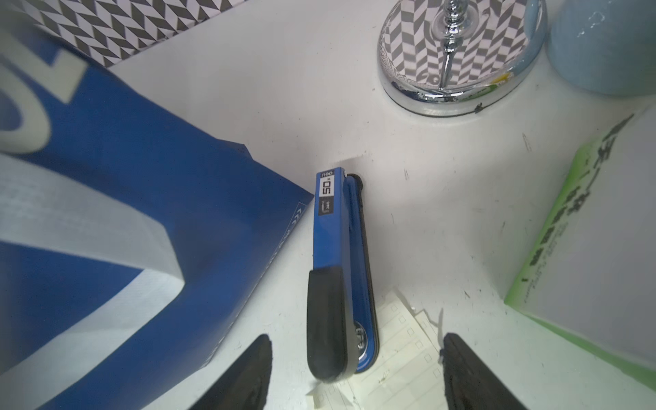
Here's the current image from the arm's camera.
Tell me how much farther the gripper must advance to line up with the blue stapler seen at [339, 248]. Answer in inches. 2.7
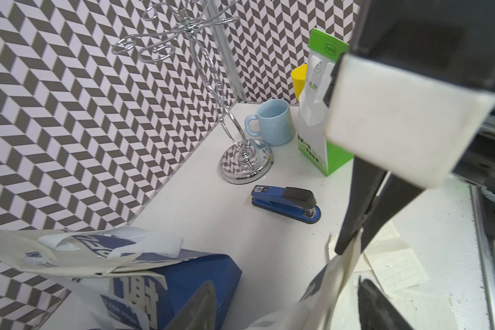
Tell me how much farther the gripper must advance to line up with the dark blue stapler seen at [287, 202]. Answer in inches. 11.9
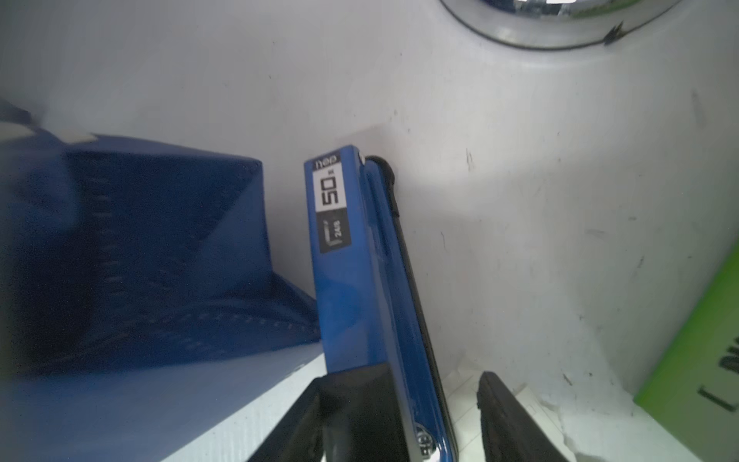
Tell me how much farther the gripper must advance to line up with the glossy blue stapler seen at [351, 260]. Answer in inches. 0.8
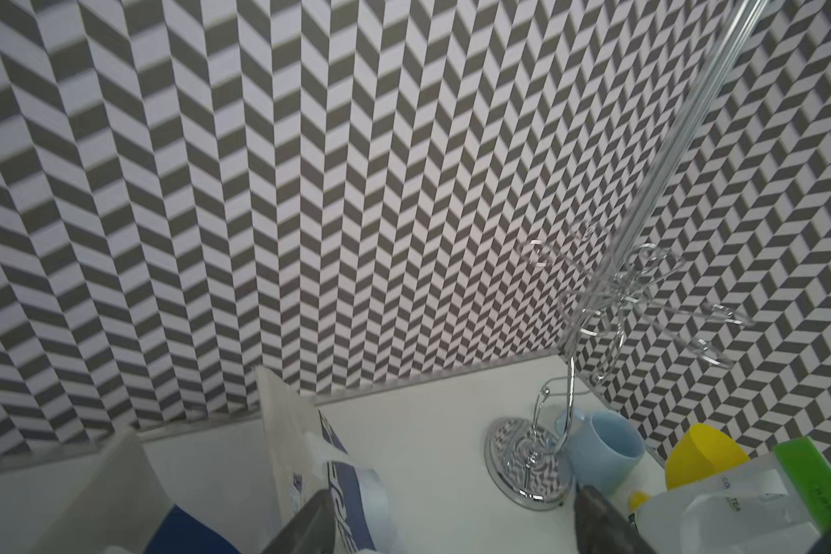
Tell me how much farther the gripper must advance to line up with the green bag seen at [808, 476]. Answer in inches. 5.9
